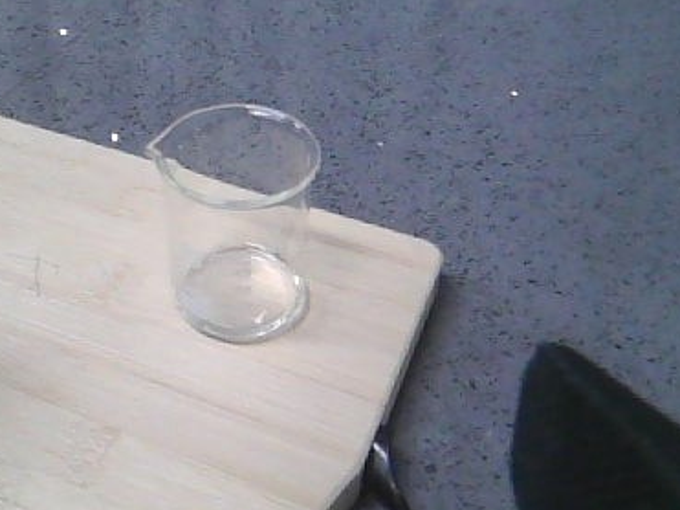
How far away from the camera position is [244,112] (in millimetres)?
278

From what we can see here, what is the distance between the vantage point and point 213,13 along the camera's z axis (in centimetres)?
48.6

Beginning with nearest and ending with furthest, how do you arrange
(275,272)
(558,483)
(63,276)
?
(558,483)
(275,272)
(63,276)

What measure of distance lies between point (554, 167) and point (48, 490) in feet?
0.833

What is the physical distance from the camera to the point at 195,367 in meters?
0.280

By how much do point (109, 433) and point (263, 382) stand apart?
4.8 centimetres

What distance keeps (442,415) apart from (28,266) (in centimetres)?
14.8

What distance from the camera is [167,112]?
410 mm

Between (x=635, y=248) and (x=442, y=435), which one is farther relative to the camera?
(x=635, y=248)

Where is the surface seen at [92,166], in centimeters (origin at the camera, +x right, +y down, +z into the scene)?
(-9.8, -3.5, 34.9)

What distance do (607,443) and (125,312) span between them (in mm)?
221

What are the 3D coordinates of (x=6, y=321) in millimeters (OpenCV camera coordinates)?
(-108, 22, 287)

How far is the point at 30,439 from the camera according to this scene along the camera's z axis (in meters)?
0.256

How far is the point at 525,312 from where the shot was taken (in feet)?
1.097

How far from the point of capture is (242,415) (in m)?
0.268

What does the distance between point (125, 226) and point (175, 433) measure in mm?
93

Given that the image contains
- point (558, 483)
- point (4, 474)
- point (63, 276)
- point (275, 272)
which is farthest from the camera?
point (63, 276)

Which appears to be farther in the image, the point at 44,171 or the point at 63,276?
the point at 44,171

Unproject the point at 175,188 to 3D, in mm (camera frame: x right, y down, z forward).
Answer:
(-47, -19, 252)

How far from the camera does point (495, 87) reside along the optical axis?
0.448m

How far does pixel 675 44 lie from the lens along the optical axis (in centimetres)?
49.1

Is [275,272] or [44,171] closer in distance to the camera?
[275,272]

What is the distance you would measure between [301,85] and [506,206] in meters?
0.123
